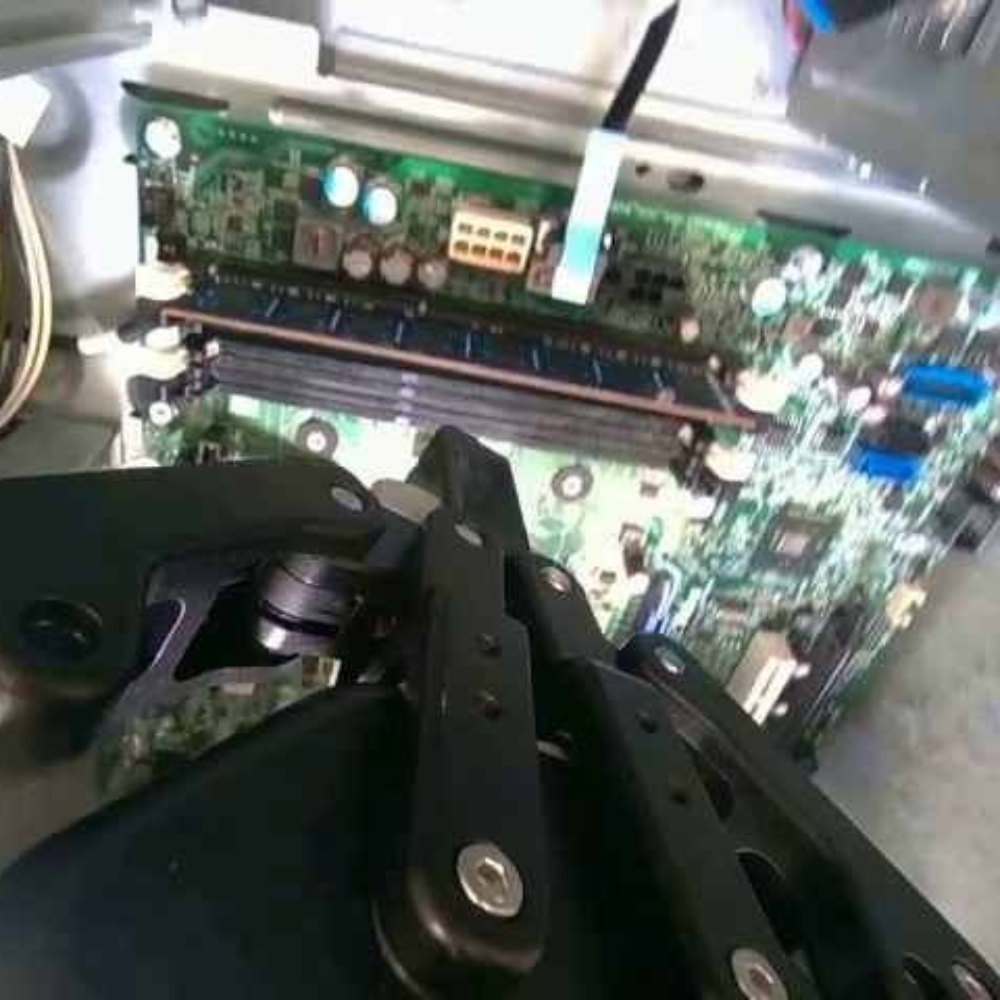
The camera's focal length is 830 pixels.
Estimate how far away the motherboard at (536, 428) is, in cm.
23.2
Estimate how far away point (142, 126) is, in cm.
19.1
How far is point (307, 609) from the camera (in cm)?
10.7
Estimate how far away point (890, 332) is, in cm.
21.4
